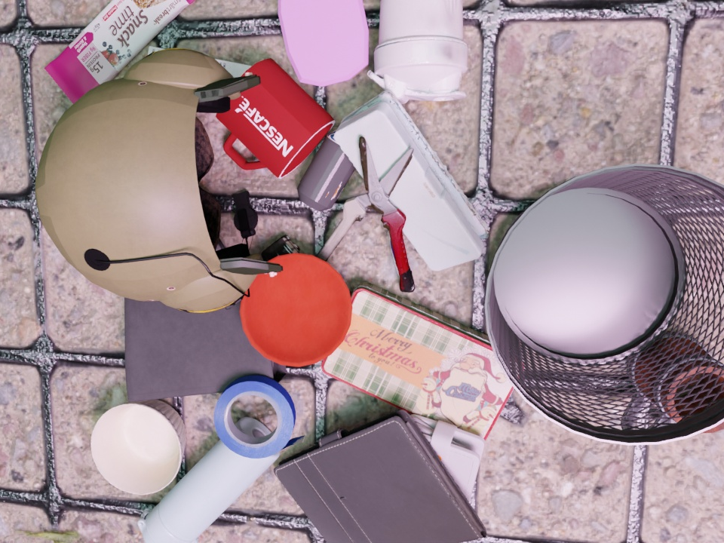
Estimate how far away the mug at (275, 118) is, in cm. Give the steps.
Opposite edges: (246, 70), (320, 142)
Physical size across the view ≈ 11.3 cm
Size in the image = √((320 - 246)² + (142 - 70)²) = 103 px
Focal length ≈ 690 px
Depth = focal length × physical size / size in the image = 690 × 11.3 / 103 = 75.7 cm
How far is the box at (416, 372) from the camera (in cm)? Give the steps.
Opposite edges: (348, 331), (507, 401)
Physical size across the view ≈ 19.7 cm
Size in the image = √((507 - 348)² + (401 - 331)²) = 174 px
Depth = focal length × physical size / size in the image = 690 × 19.7 / 174 = 78.1 cm
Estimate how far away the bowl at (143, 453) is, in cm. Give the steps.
Opposite edges: (137, 403), (137, 495)
Physical size across the view ≈ 11.4 cm
Size in the image = 495 - 403 = 92 px
Depth = focal length × physical size / size in the image = 690 × 11.4 / 92 = 85.5 cm
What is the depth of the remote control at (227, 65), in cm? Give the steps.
Opposite edges: (146, 51), (245, 72)
Physical size across the view ≈ 11.6 cm
Size in the image = √((245 - 146)² + (72 - 51)²) = 101 px
Depth = focal length × physical size / size in the image = 690 × 11.6 / 101 = 79.2 cm
